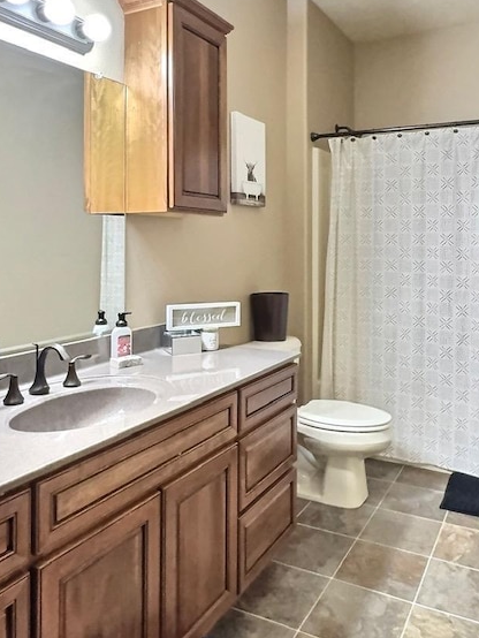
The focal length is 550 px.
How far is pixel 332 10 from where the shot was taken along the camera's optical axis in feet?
10.3

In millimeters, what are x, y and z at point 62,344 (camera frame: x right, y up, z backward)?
(-565, -84, -1801)

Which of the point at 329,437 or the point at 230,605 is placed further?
the point at 329,437

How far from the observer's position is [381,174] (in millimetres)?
3029

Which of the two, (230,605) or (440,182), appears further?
(440,182)

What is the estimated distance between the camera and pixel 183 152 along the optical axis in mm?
1934

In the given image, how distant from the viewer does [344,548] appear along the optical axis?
224 cm

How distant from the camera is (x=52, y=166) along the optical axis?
178 centimetres

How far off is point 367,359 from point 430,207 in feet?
2.99

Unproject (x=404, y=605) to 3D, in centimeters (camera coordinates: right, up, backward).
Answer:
(58, -100, -188)

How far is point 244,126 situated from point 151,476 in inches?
72.3

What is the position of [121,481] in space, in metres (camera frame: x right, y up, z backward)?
(-0.27, -0.38, -1.28)

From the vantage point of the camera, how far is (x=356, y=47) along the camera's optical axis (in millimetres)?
3605

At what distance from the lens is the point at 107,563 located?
1.25 metres

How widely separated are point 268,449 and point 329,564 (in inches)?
22.8

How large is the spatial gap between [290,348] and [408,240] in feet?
3.16

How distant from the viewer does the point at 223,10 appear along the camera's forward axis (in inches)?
98.4

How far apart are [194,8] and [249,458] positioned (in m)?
1.57

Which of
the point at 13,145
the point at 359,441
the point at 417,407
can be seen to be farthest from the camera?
the point at 417,407

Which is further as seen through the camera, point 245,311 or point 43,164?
point 245,311

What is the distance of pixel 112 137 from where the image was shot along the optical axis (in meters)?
1.93

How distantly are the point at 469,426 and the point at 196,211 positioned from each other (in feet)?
6.21

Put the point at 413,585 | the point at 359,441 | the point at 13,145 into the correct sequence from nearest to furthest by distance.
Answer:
the point at 13,145 → the point at 413,585 → the point at 359,441
